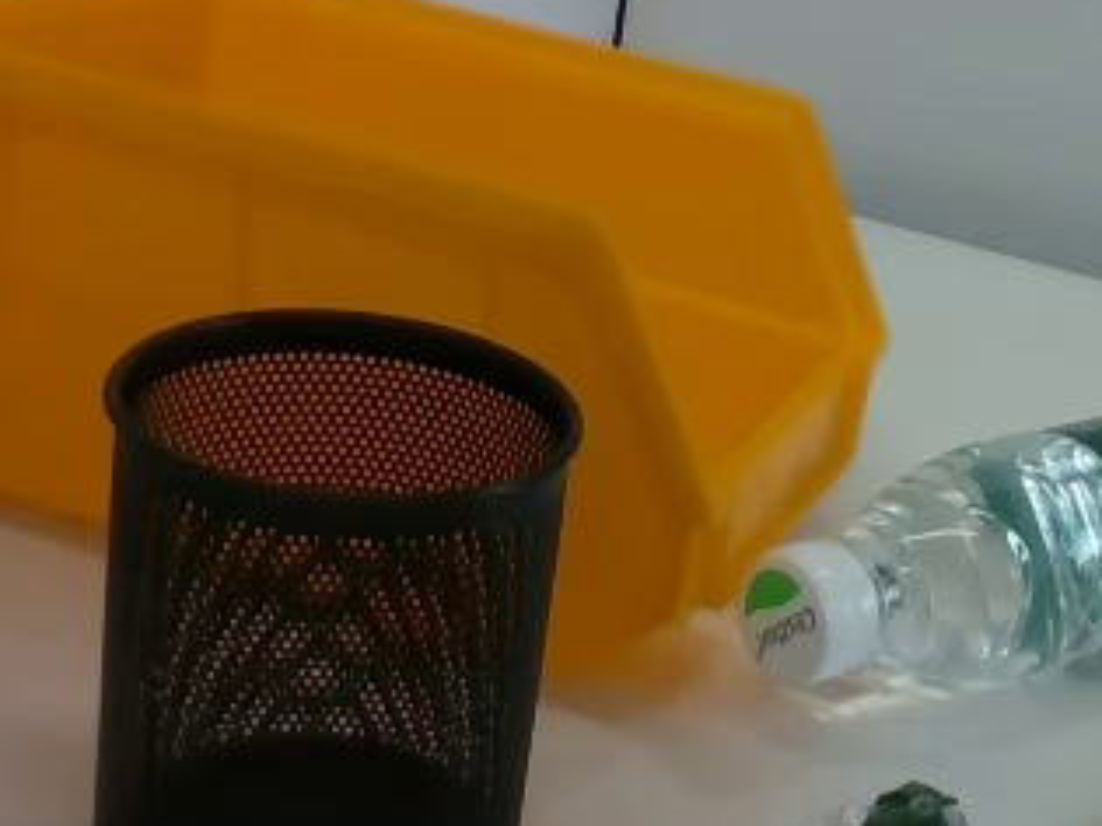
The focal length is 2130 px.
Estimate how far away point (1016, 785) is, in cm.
49.7
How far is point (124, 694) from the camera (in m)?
0.372
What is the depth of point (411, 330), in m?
0.411
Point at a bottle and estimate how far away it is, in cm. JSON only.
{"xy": [1033, 554], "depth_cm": 51.1}
